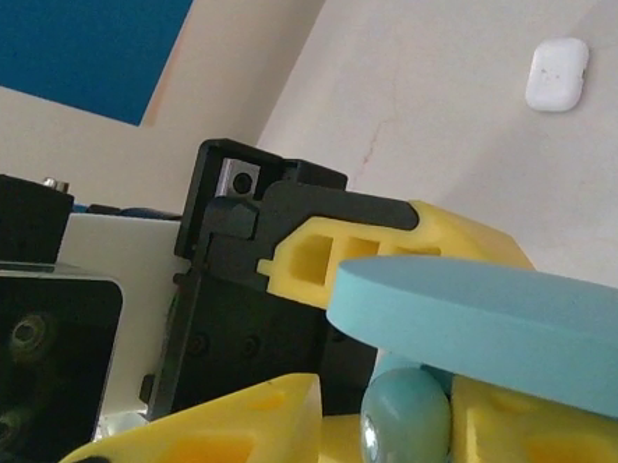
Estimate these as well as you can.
[request] Is the earbud at (x=406, y=427)'s pixel column index in the image higher than the lid's?
[reply] no
[request] If the wrist camera were rolled a half turn about its viewing axis before the shot, which side of the lid would the earbud at (x=406, y=427) appear on, left or right?
[reply] right
[request] Which direction, right or left, would a camera pan that heads away from the white case at (x=557, y=74)?
[reply] left
[request] Suppose a cable pulls the earbud at (x=406, y=427) and the lid toward the lens at the same speed. Does the lid arrive first?
[reply] yes
[request] If the arm drove the camera straight at either of the earbud at (x=406, y=427) or the lid at the same speed, which would leave more time to stop before impact?
[reply] the earbud
[request] With the camera held level facing south, which way from centre lies the white case at (x=557, y=74), east or west?
[reply] west
